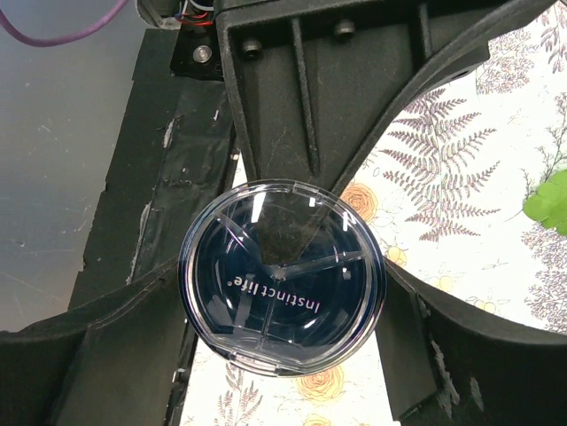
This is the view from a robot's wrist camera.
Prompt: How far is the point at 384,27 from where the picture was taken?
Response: About 11.0 centimetres

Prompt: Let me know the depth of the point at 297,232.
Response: About 11.9 centimetres

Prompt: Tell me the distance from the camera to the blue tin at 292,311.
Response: About 12.3 centimetres

